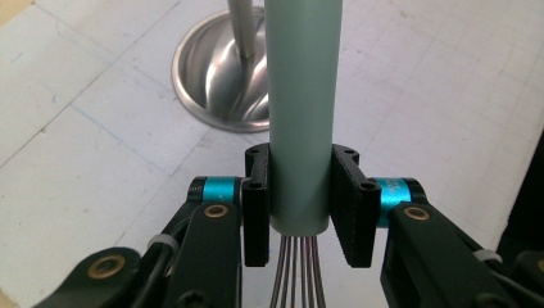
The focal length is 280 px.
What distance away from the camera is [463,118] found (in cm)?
25.6

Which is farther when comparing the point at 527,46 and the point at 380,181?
the point at 527,46

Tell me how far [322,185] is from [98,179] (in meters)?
0.215

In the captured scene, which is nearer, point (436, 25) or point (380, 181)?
point (380, 181)

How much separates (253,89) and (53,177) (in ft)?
0.616

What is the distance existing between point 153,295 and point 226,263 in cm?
1.5

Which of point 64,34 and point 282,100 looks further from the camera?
point 64,34

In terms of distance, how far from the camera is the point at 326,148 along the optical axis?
9.3 cm

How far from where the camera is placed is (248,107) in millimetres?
253

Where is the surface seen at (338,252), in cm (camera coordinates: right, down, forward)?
(5.1, 7.6, 21.5)

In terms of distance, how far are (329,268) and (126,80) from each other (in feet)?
0.815

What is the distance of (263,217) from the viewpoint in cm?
7.8

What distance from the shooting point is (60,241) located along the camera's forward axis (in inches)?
8.53

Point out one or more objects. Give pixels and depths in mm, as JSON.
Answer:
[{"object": "whisk handle", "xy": [303, 109], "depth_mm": 85}]

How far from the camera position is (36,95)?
0.259 metres

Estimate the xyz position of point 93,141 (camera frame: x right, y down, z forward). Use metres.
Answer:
(-0.159, -0.011, 0.245)

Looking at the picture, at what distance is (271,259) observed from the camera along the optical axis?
213 millimetres

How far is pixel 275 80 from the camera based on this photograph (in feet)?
0.278
